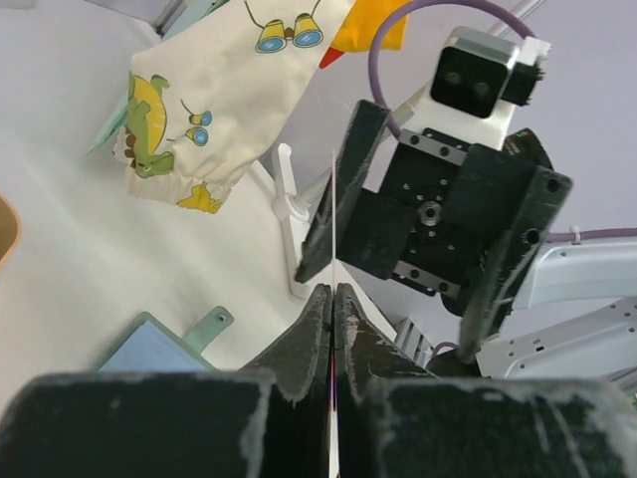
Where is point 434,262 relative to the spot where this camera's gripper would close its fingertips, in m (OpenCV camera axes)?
(0.069, -0.004, 0.126)

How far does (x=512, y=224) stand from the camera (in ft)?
0.754

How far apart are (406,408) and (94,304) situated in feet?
1.225

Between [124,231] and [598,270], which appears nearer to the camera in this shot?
[598,270]

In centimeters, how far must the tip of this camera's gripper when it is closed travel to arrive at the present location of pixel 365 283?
64.6

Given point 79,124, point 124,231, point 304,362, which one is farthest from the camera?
point 79,124

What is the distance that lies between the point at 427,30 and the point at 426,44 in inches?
0.82

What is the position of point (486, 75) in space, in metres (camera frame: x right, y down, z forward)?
(0.097, -0.095, 0.243)

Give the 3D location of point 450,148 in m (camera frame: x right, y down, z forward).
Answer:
(0.083, -0.056, 0.265)

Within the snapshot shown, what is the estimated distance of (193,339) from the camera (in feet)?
1.305

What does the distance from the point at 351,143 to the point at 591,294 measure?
278 mm

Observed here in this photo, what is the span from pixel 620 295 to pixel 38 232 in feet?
1.646

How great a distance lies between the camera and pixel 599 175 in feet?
2.097

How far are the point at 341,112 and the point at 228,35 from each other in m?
0.450

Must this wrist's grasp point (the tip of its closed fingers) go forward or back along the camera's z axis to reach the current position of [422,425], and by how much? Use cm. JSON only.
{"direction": "back", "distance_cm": 11.9}

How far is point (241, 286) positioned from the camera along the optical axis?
0.502 meters

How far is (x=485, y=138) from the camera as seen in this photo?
0.267m

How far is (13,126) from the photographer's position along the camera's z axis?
405 millimetres

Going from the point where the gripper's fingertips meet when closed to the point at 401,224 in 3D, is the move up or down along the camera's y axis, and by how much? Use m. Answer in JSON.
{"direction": "up", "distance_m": 0.028}

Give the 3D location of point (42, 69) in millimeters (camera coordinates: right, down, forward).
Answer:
(-303, -187, 485)

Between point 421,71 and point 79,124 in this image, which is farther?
point 421,71

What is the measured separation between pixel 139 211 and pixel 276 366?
421mm

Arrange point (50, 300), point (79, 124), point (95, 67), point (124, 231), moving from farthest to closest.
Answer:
point (95, 67), point (79, 124), point (124, 231), point (50, 300)

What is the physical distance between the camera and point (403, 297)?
80.4 cm

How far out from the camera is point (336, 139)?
2.543ft

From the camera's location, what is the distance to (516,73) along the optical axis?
0.778 feet

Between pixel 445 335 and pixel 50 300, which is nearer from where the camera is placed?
pixel 50 300
